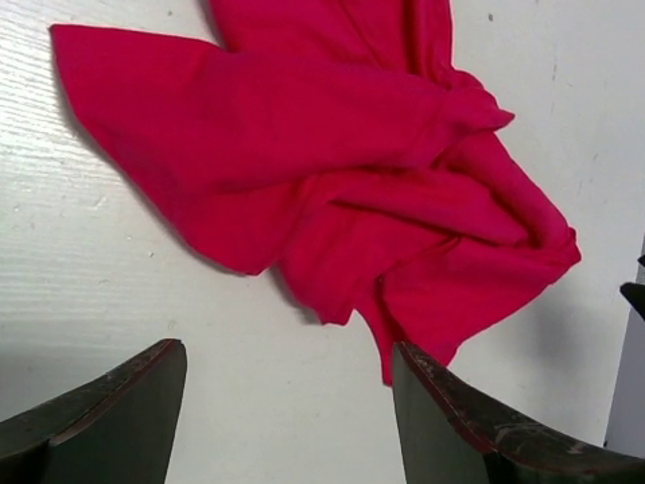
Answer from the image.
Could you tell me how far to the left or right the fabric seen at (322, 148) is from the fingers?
1.4 cm right
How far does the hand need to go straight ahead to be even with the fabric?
17.8 cm
